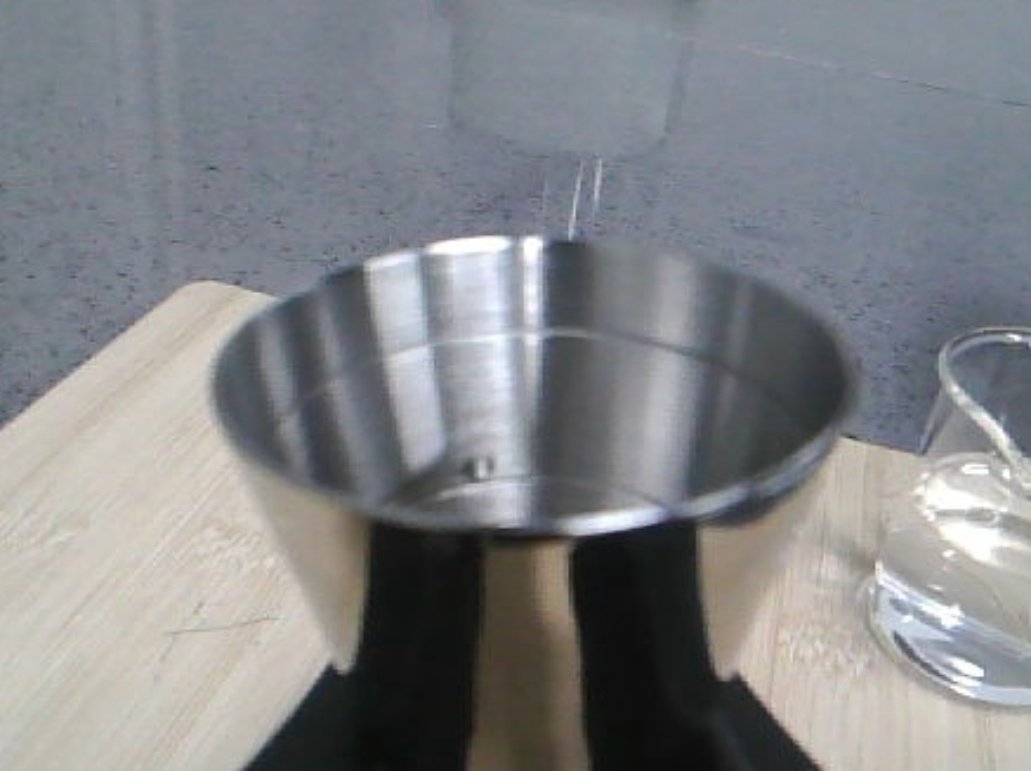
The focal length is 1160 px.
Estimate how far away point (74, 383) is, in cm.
28.4
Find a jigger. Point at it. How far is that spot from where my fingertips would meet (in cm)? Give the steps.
Where the fingertips would meet: pixel (527, 719), depth ≈ 11.6 cm
Jigger: pixel (508, 442), depth ≈ 10.9 cm
Ahead = object depth − fingertip depth = 10.9 − 11.6 = -0.7 cm
Right of the fingertips ≈ -0.2 cm
Down from the fingertips ≈ -2.8 cm
Distance = √(ahead² + right² + down²) = √((-0.7)² + (-0.2)² + (-2.8)²) = 2.9 cm
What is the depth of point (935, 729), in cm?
22.3
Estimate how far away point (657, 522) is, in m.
0.067
